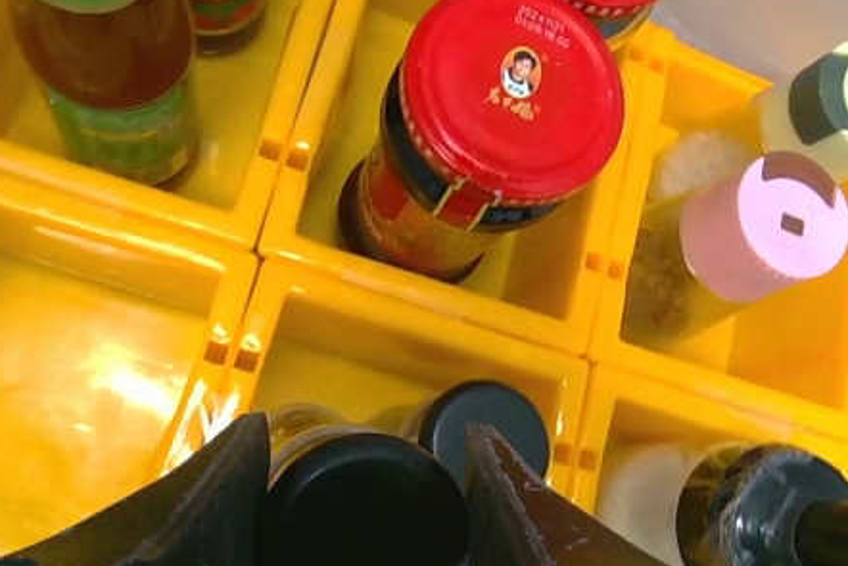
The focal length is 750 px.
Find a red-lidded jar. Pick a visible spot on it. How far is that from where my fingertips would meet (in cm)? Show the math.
Where the fingertips would meet: pixel (370, 437), depth ≈ 14.9 cm
Red-lidded jar: pixel (503, 104), depth ≈ 20.5 cm
Forward = object depth − fingertip depth = 20.5 − 14.9 = 5.6 cm
Right of the fingertips ≈ 3.4 cm
Down from the fingertips ≈ -8.4 cm
Total distance = √(forward² + right² + down²) = √(5.6² + 3.4² + (-8.4)²) = 10.7 cm
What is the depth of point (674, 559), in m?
0.252
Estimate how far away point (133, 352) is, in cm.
29.9
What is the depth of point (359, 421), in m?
0.319
